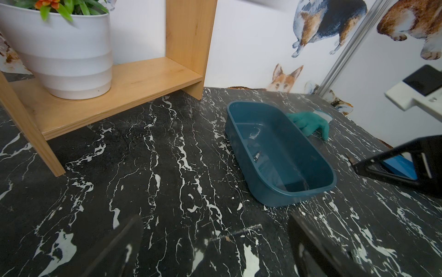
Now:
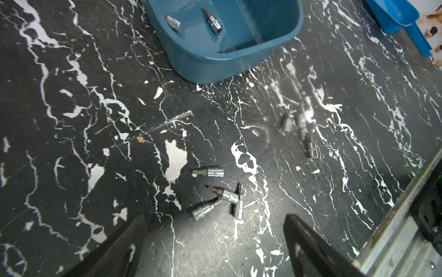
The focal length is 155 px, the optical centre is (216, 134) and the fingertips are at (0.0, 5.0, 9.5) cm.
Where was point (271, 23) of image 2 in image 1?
[312, 174]
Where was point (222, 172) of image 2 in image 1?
out of view
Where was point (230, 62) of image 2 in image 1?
[289, 197]
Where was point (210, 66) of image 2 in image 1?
[275, 195]
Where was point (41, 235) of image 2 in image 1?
out of view
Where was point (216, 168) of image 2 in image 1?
out of view
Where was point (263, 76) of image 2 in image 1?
[312, 208]
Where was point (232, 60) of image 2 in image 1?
[291, 196]
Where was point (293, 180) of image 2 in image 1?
out of view
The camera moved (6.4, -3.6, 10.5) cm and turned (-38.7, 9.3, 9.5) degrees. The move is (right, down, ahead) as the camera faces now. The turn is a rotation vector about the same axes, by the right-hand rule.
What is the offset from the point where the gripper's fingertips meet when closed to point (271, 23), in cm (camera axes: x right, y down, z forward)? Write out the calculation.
In image 1: (312, 174)
Lens distortion: small, but non-square pixels can throw off triangulation
Estimated depth ~ 20.7 cm
Right of the camera ~ 7.5 cm
Down from the camera ~ -13.9 cm
From the fingertips = (right, down, depth) - fingertips = (7.5, -13.9, 20.7) - (0.0, 5.0, 9.5) = (7.5, -18.9, 11.2) cm
Between the fingers? no
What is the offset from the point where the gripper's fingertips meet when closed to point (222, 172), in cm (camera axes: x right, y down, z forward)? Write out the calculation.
In image 1: out of view, so can't triangulate
Estimated depth ~ 16.9 cm
Right of the camera ~ 0.7 cm
Down from the camera ~ 3.8 cm
From the fingertips = (right, down, depth) - fingertips = (0.7, 3.8, 16.9) - (0.0, 5.0, 9.5) = (0.7, -1.2, 7.4) cm
Between the fingers? no
